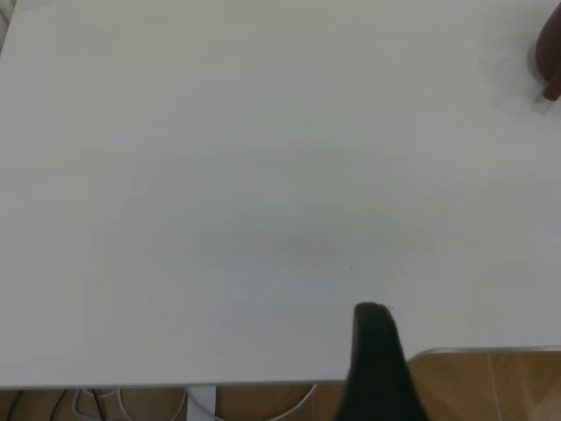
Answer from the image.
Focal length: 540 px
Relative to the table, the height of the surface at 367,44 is 0 mm.
